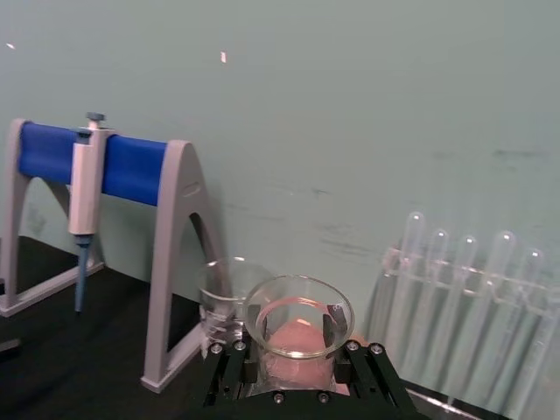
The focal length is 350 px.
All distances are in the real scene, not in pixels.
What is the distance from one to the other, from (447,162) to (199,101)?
0.965 feet

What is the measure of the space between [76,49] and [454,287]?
0.59 meters

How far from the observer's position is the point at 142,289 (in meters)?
0.57

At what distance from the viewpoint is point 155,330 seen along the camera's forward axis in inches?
14.86

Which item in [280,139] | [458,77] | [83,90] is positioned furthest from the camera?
[83,90]

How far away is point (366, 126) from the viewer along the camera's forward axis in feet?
1.14

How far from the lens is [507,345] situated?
1.142ft

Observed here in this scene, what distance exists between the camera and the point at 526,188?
0.30m

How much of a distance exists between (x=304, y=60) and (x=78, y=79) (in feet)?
1.22

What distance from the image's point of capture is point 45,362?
0.42 metres

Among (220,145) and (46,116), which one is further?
(46,116)

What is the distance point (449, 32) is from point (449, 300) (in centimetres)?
26.0

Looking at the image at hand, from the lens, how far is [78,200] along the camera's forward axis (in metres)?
0.38

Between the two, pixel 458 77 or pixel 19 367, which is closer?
pixel 458 77

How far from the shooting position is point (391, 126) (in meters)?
0.34

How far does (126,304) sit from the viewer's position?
529 mm

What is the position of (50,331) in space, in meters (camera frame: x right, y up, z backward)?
(-0.312, -0.166, -0.467)

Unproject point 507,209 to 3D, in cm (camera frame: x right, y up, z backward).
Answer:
(21.0, 0.1, -31.3)

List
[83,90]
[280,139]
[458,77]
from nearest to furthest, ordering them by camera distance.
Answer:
[458,77] < [280,139] < [83,90]

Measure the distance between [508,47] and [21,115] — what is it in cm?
73.3

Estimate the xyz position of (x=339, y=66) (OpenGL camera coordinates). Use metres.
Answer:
(0.061, 0.143, -0.343)

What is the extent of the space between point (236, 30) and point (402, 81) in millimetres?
190

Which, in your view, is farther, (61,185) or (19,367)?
(61,185)
